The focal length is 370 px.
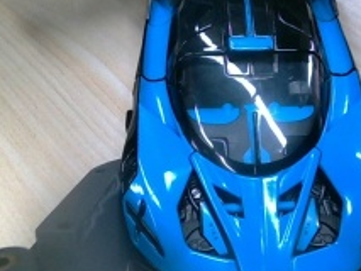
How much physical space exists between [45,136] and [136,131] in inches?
2.28

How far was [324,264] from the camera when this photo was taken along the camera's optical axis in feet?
0.254

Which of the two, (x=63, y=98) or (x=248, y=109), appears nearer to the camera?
(x=248, y=109)

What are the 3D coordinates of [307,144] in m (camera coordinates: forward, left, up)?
(0.077, -0.027, -0.002)

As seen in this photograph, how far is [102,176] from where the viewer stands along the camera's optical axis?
0.274ft

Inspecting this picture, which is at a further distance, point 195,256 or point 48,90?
point 48,90

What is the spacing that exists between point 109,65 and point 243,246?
0.304 ft

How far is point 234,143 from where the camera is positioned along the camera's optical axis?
78 mm

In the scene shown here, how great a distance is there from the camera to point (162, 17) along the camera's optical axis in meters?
0.101

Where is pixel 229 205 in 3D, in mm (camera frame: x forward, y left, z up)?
(78, -11, -15)

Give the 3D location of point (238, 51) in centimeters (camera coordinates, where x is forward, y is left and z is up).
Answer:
(8.3, -1.3, 1.9)

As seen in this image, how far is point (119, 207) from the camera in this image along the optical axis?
0.080 m

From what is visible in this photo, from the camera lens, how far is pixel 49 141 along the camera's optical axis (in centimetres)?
12.8

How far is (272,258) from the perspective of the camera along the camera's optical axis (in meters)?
0.078

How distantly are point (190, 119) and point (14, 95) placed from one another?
87mm

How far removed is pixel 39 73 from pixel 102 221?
9.2 cm

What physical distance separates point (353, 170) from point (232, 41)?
0.039m

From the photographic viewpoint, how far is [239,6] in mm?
88

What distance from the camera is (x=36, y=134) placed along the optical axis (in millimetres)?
130

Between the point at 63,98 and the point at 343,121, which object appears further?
the point at 63,98

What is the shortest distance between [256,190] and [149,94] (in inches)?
1.30
